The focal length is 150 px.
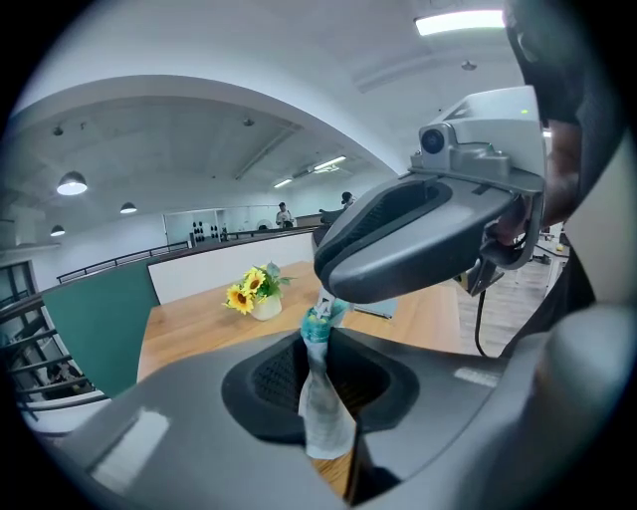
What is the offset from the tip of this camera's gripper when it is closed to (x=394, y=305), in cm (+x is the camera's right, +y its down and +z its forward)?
(25.7, 12.6, 36.8)

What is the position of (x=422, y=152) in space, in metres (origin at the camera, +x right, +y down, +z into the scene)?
(0.079, -0.077, 0.088)

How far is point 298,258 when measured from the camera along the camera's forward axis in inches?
45.06

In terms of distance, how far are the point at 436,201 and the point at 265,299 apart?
478 millimetres

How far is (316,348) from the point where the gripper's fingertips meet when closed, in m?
0.022

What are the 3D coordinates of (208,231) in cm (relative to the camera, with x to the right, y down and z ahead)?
(-427.5, -87.2, 503.1)

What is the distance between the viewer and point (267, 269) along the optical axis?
50.5 cm

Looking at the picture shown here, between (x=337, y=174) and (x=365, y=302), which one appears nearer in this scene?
(x=365, y=302)

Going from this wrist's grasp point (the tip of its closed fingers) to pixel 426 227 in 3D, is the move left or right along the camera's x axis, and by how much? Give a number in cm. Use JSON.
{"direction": "right", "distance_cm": 3.6}

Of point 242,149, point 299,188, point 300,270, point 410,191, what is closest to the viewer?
point 410,191

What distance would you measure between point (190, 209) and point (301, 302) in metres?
5.843

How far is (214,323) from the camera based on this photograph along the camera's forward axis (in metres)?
0.434

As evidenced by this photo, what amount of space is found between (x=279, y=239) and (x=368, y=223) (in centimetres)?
97.1

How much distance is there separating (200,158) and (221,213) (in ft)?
7.248

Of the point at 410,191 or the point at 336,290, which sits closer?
the point at 336,290

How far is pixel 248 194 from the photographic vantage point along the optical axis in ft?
17.900

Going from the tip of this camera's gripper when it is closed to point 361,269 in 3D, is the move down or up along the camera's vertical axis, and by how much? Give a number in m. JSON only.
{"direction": "up", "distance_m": 0.047}

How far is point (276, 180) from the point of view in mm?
5626

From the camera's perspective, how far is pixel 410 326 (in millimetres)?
377

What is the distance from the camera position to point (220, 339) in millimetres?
365

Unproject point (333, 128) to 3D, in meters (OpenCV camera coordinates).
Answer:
(0.196, -1.631, 1.618)

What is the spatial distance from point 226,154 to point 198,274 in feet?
14.828

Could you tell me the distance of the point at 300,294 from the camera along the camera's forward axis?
2.079ft

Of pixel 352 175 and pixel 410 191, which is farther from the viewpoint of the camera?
pixel 352 175

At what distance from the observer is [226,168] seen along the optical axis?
426.2cm

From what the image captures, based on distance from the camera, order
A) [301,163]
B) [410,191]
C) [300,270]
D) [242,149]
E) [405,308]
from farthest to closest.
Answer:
[301,163] → [242,149] → [300,270] → [405,308] → [410,191]

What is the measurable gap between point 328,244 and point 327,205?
5.597 metres
